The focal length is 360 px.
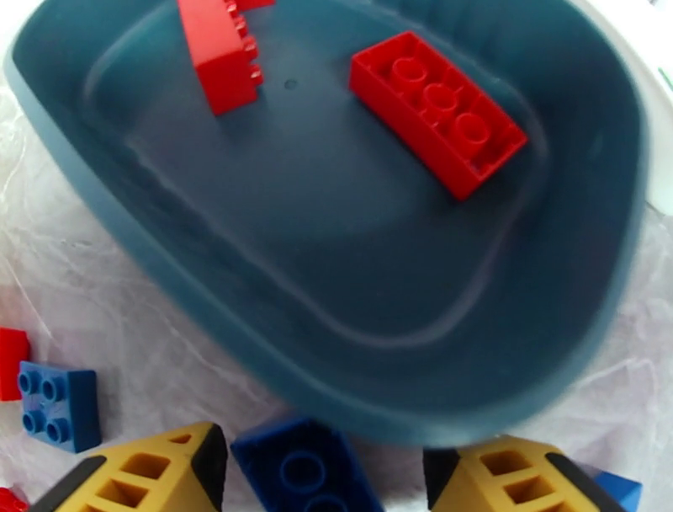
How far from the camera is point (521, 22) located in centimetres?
10.1

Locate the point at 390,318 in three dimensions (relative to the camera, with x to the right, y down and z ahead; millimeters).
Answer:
(21, 18, 115)

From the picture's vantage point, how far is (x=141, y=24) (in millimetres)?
141

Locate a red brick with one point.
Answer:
(10,375)

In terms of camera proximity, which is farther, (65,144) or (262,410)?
(262,410)

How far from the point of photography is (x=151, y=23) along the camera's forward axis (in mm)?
143

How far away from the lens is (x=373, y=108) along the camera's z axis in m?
0.125

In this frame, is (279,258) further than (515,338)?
Yes

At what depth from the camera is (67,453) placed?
103 mm

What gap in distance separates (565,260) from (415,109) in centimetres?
6.8

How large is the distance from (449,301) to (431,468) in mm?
57

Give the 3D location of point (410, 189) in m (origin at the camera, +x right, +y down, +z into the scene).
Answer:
(0.031, -0.027, 0.125)

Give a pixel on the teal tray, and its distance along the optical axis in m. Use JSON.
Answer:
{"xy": [252, 337], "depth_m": 0.052}

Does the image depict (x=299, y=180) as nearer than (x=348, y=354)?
No

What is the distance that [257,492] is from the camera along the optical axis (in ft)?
0.273

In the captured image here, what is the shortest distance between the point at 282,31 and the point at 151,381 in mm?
164

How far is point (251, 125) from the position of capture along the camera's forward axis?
130 millimetres

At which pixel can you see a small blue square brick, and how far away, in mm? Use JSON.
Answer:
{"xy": [55, 404], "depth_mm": 90}

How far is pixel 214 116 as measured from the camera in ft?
0.429

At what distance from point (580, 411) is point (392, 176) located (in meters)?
0.129

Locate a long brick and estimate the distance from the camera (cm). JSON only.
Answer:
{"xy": [437, 114], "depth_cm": 11.0}

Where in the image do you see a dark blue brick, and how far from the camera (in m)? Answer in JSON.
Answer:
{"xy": [299, 467], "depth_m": 0.090}
